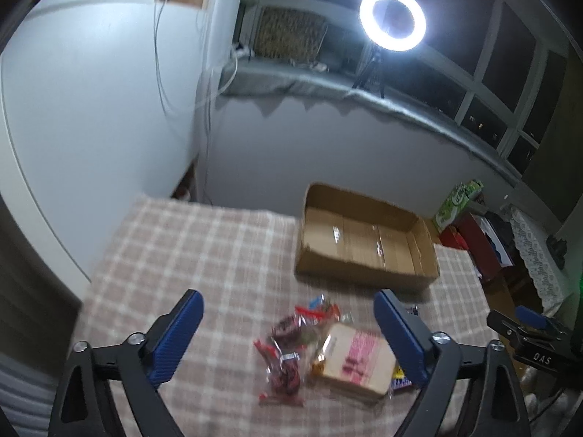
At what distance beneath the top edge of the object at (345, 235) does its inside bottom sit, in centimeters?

5.9

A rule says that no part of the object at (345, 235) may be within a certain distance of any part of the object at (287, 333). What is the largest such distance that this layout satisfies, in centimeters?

8.1

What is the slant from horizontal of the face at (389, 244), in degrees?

3

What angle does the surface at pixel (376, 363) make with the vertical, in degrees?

87

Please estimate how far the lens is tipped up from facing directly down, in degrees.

47

